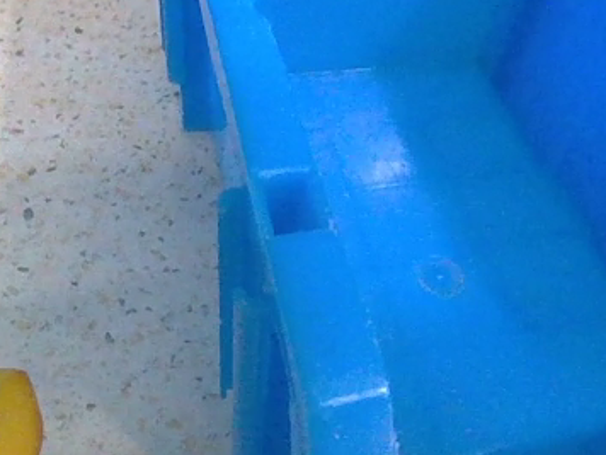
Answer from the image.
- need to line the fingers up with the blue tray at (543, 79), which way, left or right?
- Right
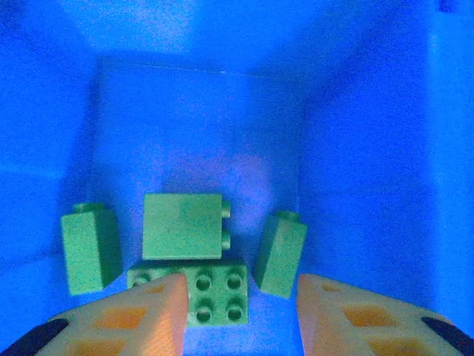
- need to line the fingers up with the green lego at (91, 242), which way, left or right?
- Left
